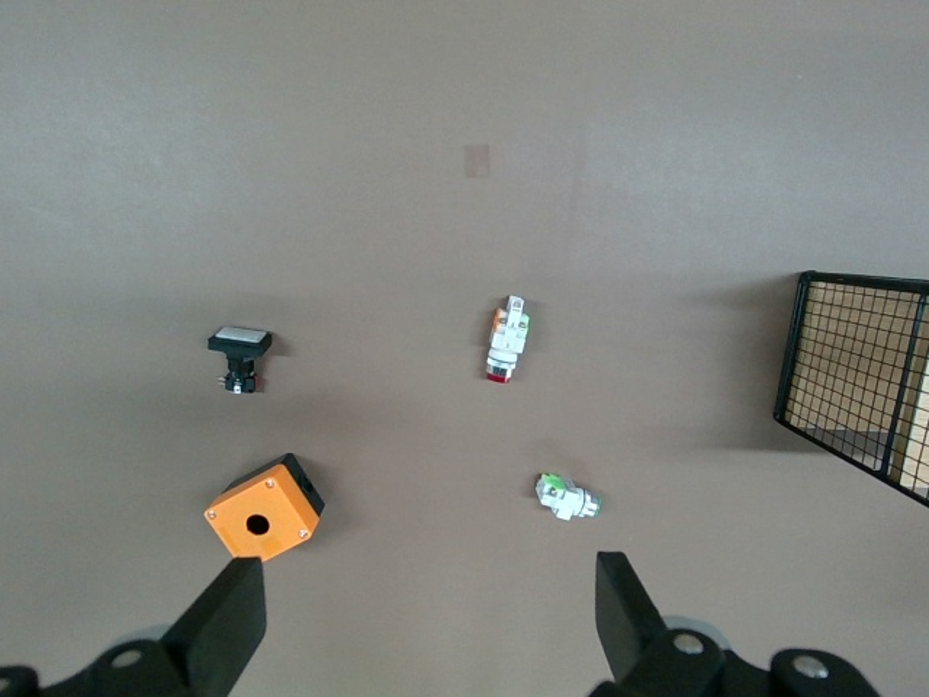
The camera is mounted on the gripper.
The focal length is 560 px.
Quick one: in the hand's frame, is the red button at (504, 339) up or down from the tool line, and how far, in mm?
up by 45

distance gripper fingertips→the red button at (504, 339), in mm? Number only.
372

